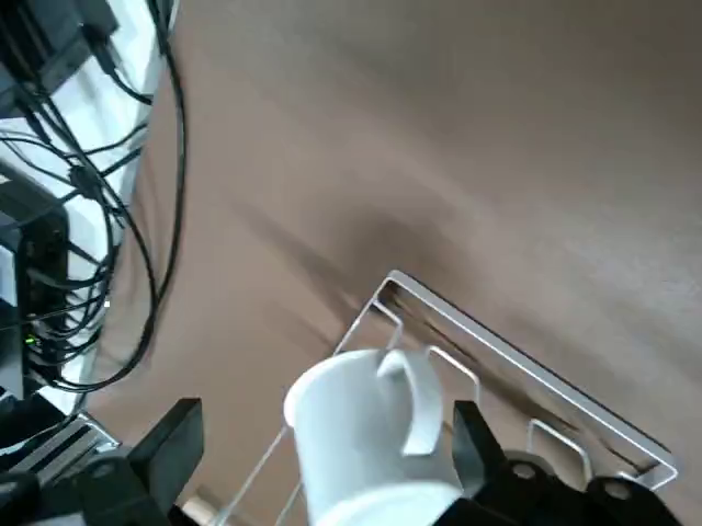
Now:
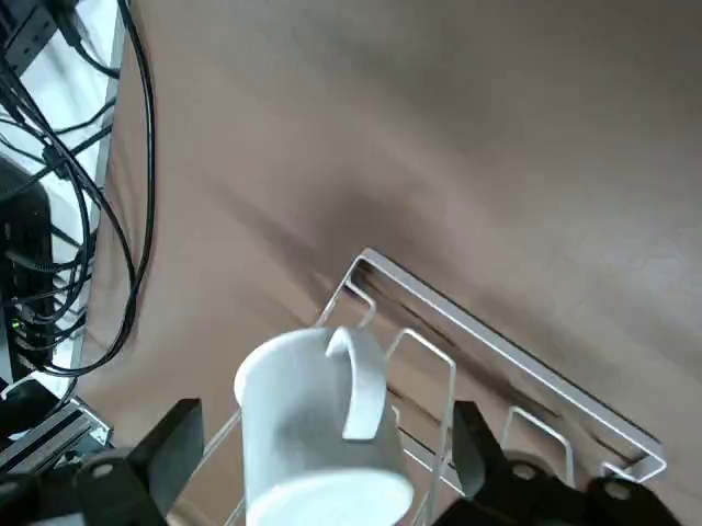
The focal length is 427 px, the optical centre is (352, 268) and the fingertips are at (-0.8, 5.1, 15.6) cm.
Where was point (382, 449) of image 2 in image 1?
[437, 462]
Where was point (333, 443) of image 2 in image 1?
[392, 459]
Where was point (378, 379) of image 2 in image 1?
[436, 399]
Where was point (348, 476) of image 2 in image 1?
[407, 488]
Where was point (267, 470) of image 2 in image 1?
[331, 488]
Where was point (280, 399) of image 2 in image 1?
[338, 419]
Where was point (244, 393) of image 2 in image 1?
[296, 414]
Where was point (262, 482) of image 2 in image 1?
[327, 498]
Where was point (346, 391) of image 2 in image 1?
[402, 410]
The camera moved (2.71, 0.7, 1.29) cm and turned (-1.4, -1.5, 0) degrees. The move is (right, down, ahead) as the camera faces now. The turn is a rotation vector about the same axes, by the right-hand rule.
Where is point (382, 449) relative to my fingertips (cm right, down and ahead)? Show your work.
Match in image 1: (437, 462)
Lens distortion: small
Without the rotation = (437, 462) rotated by (1.4, 1.5, 0) degrees = (448, 451)
Disparity in x = 448 - 382 = 66 px
Pixels from centre = 448 - 352 = 96 px
Depth = (focal length · move right - pixels from centre · move ahead) / disparity = (427 · 2.71 - 96 · 1.29) / 66 = (1157.17 - 123.84) / 66 = 1033.33 / 66 = 15.7 cm
Right of the camera = (x - centre x) · depth / focal length = (382 - 352) · 15.7 / 427 = 1.1 cm
Down from the camera = (y - centre y) · depth / focal length = (449 - 268) · 15.7 / 427 = 6.7 cm
Offset = (right, down, depth) - fingertips = (1.1, 6.7, 15.7) - (-0.8, 5.1, 15.6) = (1.9, 1.6, 0.1) cm
Between the fingers? maybe
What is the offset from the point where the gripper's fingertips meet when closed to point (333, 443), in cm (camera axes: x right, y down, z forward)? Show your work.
Match in image 1: (392, 459)
Lens distortion: small
Without the rotation = (392, 459) rotated by (1.4, 1.5, 0) degrees = (403, 447)
Disparity in x = 403 - 333 = 70 px
Pixels from centre = 403 - 352 = 51 px
Depth = (focal length · move right - pixels from centre · move ahead) / disparity = (427 · 2.71 - 51 · 1.29) / 70 = (1157.17 - 65.79) / 70 = 1091.38 / 70 = 15.6 cm
Right of the camera = (x - centre x) · depth / focal length = (333 - 352) · 15.6 / 427 = -0.7 cm
Down from the camera = (y - centre y) · depth / focal length = (443 - 268) · 15.6 / 427 = 6.4 cm
Offset = (right, down, depth) - fingertips = (-0.7, 6.4, 15.6) - (-0.8, 5.1, 15.6) = (0.1, 1.3, 0.0) cm
Between the fingers? maybe
